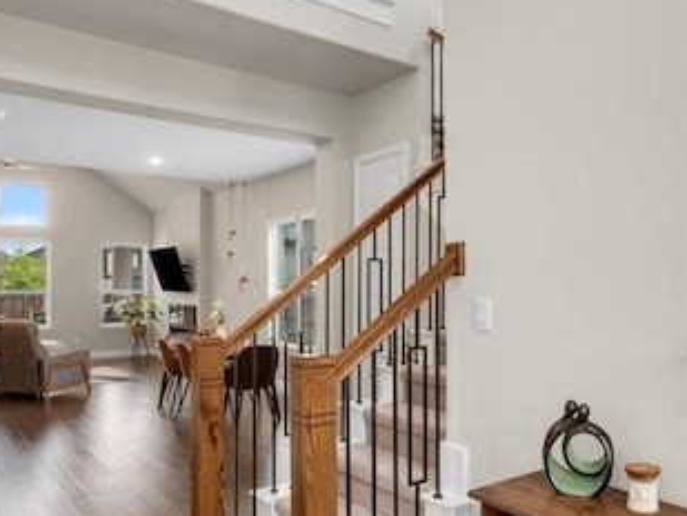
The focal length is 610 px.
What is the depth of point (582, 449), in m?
1.90
